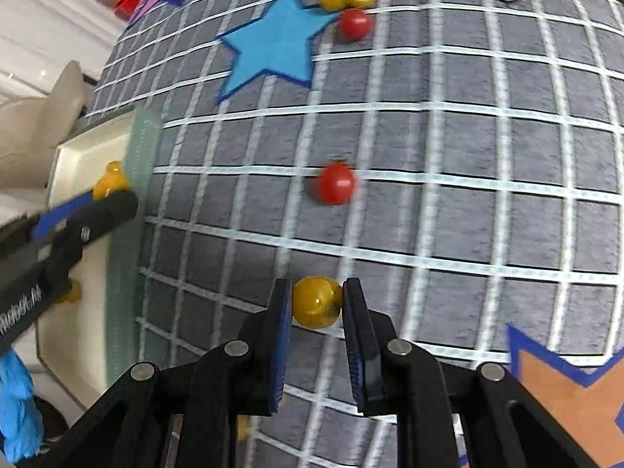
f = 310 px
Prompt: How wide do my fingers need to spread to hold the red fruit at (335, 183)? In cm, please. Roughly is fine.
Response: 2 cm.

Prompt: Need depth of the red tomato at (354, 24) from the camera. In cm, please. Roughly is fine.
Response: 18 cm.

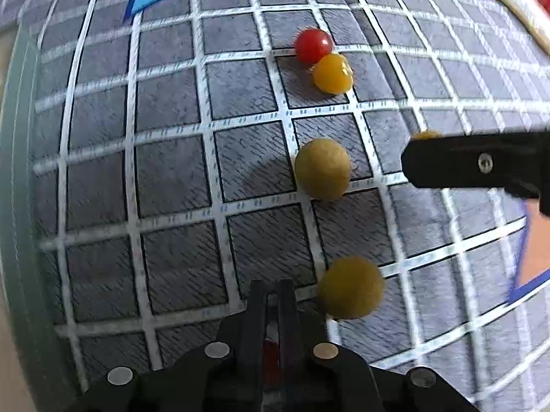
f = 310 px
Prompt: How wide do my fingers need to spread to hold the round yellow fruit at (351, 288)? In cm, please. Roughly is fine.
Response: 3 cm.

Prompt: Need depth of the round yellow fruit at (351, 288) from the camera. In cm, please. Roughly is fine.
Response: 11 cm.

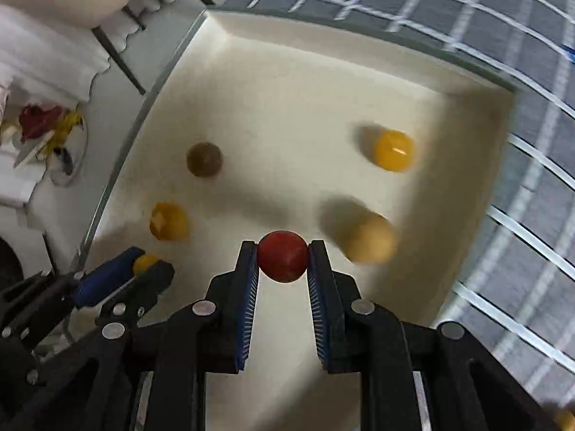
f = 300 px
Prompt: Need depth of the red tomato at (281, 252) from the camera. In cm, please. Roughly is fine.
Response: 11 cm.

